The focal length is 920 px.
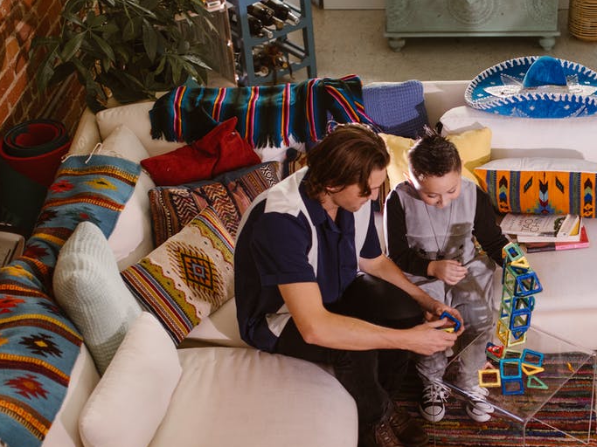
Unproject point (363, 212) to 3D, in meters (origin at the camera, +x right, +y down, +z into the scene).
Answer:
(0.19, -0.03, 2.75)

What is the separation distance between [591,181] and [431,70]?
2325 mm

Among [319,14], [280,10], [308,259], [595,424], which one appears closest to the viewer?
[308,259]

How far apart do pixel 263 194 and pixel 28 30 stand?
5.47ft

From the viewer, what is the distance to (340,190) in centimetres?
244

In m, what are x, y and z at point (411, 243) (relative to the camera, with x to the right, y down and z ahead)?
(0.37, 0.07, 3.03)

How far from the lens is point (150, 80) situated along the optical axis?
3.83 m

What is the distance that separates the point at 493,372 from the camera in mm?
2755

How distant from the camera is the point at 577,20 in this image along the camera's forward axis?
544cm

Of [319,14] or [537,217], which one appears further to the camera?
[319,14]

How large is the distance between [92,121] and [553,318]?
6.20ft

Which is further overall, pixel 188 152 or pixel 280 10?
pixel 280 10

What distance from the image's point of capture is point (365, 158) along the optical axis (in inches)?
94.1

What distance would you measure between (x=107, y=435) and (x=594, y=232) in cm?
184

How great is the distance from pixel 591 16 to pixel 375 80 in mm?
1370

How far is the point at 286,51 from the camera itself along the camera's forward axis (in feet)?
17.8

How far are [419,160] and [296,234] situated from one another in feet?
1.75

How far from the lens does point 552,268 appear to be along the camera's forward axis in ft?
10.2

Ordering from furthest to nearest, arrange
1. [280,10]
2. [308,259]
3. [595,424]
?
[280,10] → [595,424] → [308,259]

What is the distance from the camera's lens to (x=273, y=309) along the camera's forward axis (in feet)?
8.86

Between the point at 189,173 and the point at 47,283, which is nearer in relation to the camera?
the point at 47,283

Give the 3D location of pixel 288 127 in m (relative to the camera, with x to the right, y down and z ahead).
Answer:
(-0.04, -0.37, 3.54)

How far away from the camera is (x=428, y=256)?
3045 mm
